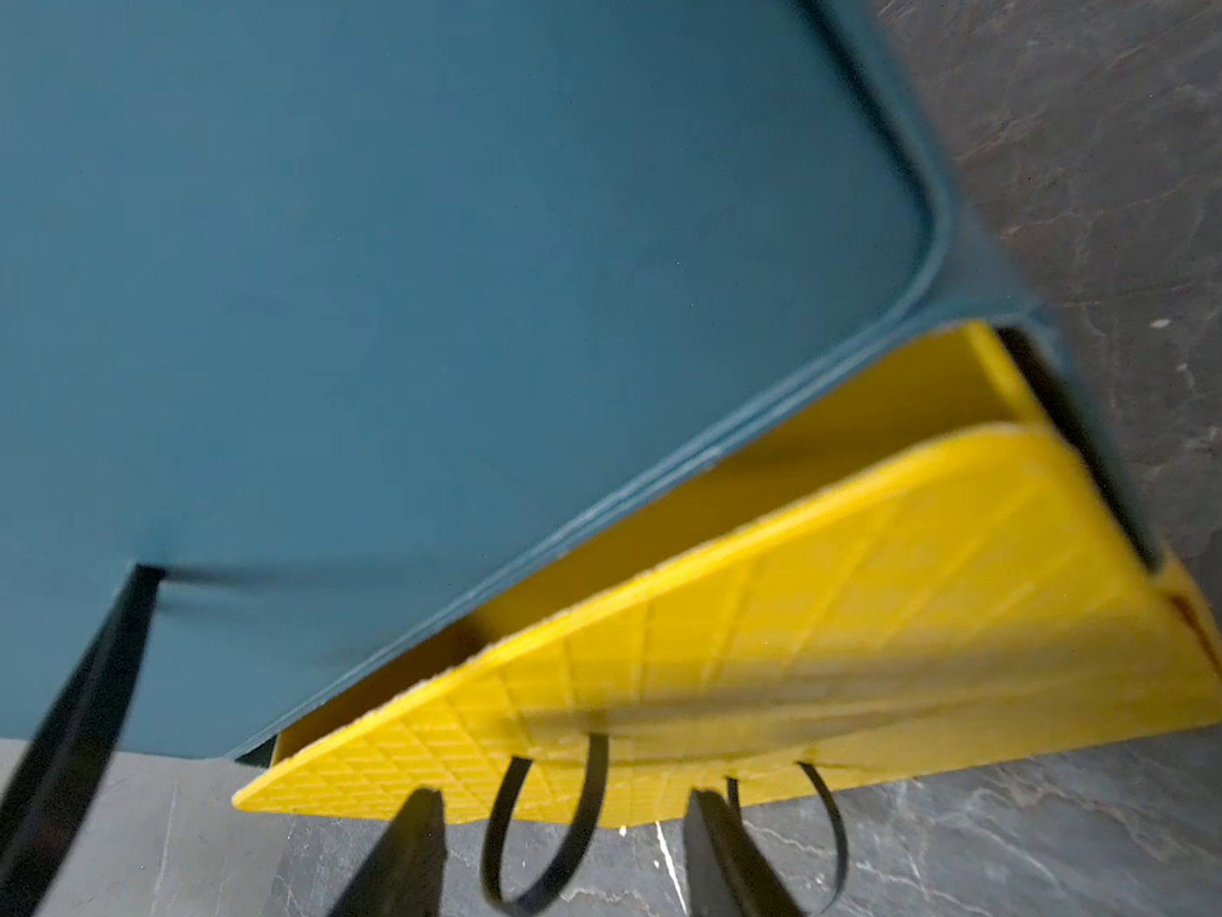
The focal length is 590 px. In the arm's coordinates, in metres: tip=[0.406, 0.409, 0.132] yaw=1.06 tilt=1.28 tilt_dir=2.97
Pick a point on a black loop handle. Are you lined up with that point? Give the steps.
Black loop handle: pixel (808, 767)
Where the gripper would land if lowered vertically: (922, 883)
Gap right in the image ≈ -0.003 m
Gap up in the image ≈ 0.020 m
Image right, in the arm's axes = (cos(yaw), sin(yaw)) = (cos(1.06), sin(1.06)) = (0.489, 0.872)
Image up, in the arm's axes = (-sin(yaw), cos(yaw)) = (-0.872, 0.489)
Move = gap right × image right + gap up × image up = -0.003 × (0.489, 0.872) + 0.020 × (-0.872, 0.489) = (-0.019, 0.007) m
New position = tip + move = (0.406, 0.409) + (-0.019, 0.007) = (0.387, 0.416) m
Distance to move = √((-0.019)² + 0.007²) = 0.02025 m
Lined up (within 0.02 m)? 0.02025 ≥ 0.02, so no
